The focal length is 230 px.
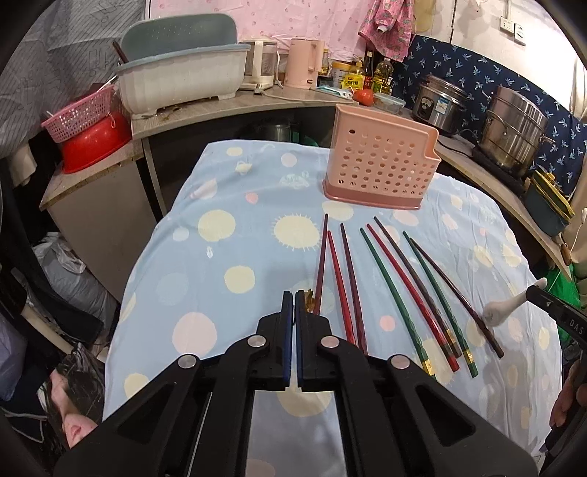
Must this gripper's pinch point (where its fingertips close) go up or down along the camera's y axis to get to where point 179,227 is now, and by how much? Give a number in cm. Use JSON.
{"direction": "up", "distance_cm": 5.0}

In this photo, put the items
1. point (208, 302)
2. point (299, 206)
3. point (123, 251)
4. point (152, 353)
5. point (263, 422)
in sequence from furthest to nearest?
point (123, 251), point (299, 206), point (208, 302), point (152, 353), point (263, 422)

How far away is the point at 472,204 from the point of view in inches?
15.59

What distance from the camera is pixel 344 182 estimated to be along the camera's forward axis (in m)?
0.343

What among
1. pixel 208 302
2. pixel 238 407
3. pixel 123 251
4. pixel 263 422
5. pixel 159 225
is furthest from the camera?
pixel 123 251

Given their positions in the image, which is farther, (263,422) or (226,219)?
(226,219)

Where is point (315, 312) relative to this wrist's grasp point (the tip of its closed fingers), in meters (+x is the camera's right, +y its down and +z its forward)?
(0.022, 0.041, 0.095)

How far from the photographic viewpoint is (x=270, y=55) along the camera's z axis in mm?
662

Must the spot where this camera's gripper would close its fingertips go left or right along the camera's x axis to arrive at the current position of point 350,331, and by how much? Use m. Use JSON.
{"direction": "right", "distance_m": 0.057}

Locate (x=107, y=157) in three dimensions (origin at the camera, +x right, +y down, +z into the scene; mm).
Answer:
(-542, -235, 457)

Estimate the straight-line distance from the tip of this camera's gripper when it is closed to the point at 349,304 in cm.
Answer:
12.6

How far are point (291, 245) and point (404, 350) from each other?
184 millimetres

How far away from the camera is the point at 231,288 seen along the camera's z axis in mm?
231

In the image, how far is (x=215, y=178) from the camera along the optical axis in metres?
0.357

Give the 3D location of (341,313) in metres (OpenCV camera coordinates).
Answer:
(0.050, 0.079, 0.227)

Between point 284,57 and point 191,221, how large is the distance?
99.0 cm

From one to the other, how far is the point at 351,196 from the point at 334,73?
3.151ft

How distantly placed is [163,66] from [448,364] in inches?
31.70

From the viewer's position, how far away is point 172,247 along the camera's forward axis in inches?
10.17

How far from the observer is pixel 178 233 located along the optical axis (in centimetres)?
27.4

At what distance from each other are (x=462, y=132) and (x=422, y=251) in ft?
3.856

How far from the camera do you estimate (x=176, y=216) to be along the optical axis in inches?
11.45

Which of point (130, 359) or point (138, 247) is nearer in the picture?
point (130, 359)

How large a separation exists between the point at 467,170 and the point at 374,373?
754 mm

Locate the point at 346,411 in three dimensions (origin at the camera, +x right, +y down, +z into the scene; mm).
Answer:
(14, 46, 47)

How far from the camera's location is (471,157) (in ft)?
2.154

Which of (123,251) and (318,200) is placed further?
(123,251)
